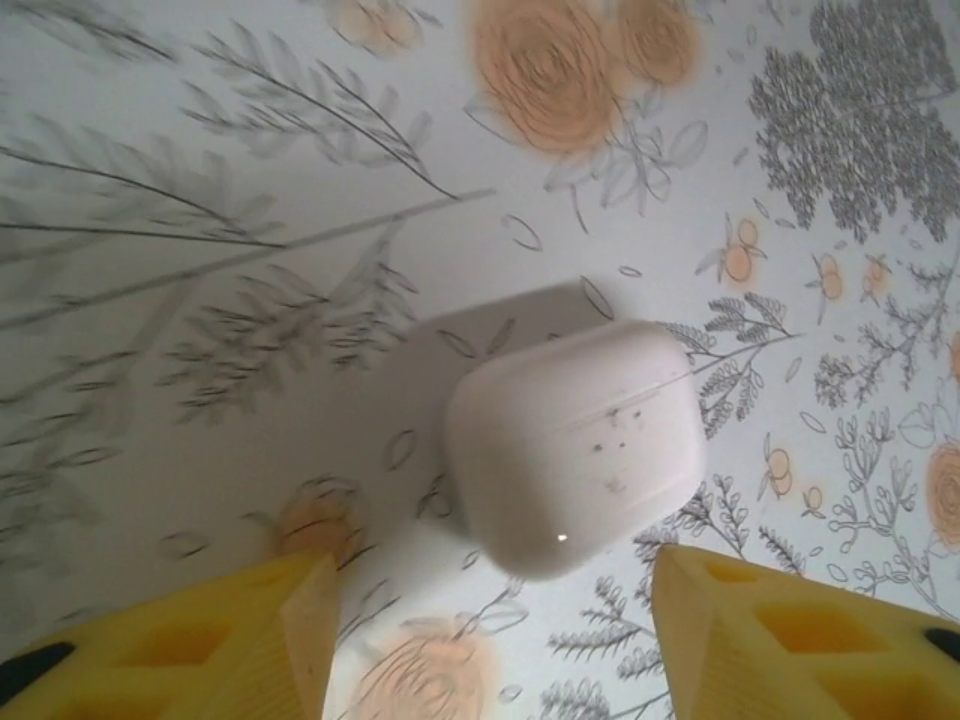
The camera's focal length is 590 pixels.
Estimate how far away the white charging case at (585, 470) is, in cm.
11.5
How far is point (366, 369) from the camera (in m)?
0.112
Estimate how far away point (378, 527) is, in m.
0.110
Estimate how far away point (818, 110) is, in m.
0.198
